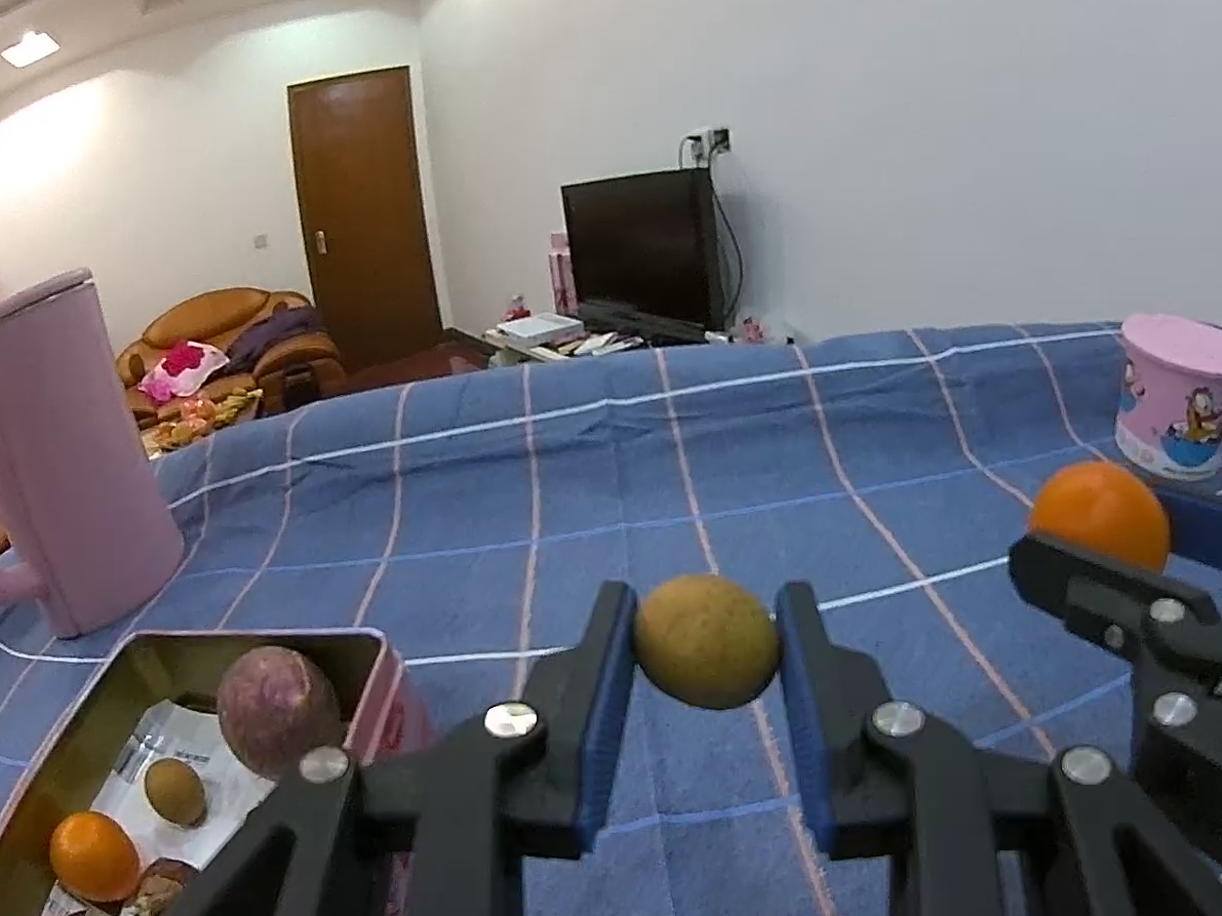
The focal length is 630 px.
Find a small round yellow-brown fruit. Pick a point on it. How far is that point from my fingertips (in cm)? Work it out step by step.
Where the fingertips would meet: at (704, 607), depth ~ 13.1 cm
Small round yellow-brown fruit: at (708, 642), depth ~ 10.4 cm
Ahead = object depth - fingertip depth = 10.4 - 13.1 = -2.7 cm
Right of the fingertips ~ 0.1 cm
Down from the fingertips ~ -0.1 cm
Distance = sqrt(ahead**2 + right**2 + down**2) = sqrt((-2.7)**2 + 0.1**2 + (-0.1)**2) = 2.7 cm
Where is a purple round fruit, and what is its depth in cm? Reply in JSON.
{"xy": [276, 706], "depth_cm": 16.0}
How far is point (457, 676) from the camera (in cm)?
23.3
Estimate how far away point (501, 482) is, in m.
0.36
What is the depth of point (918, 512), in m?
0.33
